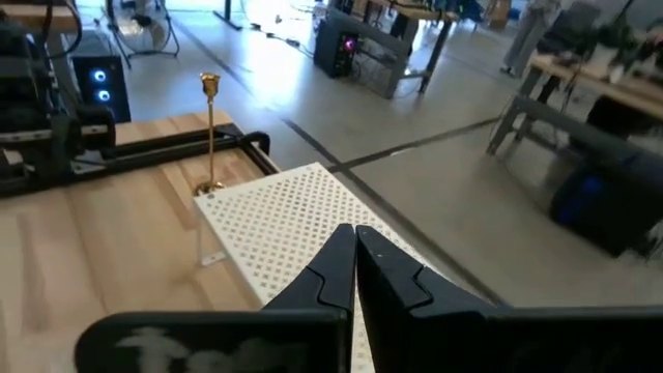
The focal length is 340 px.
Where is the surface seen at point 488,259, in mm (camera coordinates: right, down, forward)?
(882, 416, 1866)

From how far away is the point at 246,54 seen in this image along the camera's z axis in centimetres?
373.3

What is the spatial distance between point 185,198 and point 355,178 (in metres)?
1.664

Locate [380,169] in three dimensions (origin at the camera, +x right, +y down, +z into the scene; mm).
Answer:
(357, -110, 2387)

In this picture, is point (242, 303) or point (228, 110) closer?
point (242, 303)

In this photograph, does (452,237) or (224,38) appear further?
(224,38)

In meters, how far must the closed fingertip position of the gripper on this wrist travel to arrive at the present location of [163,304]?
0.468

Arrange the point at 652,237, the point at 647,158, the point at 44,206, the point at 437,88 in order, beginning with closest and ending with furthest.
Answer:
the point at 44,206
the point at 647,158
the point at 652,237
the point at 437,88

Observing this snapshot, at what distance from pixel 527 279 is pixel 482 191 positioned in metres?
0.762

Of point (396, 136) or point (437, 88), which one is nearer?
point (396, 136)

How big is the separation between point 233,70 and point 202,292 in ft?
10.443

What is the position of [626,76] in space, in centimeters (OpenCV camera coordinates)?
(206.9, -76.0, 232.5)

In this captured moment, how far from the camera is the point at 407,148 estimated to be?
2.704 metres

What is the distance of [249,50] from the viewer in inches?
151.32

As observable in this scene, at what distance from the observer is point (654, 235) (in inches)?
82.64

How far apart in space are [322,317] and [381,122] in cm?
303.5

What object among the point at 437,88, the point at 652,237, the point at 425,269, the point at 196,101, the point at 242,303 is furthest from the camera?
the point at 437,88

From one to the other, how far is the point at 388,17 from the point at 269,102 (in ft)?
5.572

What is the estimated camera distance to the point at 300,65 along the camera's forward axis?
375.9 cm

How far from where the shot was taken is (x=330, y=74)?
3.629 m

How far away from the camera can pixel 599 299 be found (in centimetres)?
176.9

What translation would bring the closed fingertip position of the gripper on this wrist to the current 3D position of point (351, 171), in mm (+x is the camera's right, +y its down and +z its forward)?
(136, -111, 2195)

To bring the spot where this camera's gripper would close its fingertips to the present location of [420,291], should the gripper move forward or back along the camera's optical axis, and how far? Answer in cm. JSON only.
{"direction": "back", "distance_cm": 4.4}

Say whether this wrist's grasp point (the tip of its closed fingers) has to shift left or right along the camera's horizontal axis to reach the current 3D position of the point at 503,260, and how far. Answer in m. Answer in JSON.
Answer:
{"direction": "right", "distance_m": 0.968}

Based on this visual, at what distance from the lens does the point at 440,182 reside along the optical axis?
94.19 inches

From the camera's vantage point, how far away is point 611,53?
7.819 ft

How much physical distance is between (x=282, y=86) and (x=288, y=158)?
1218mm
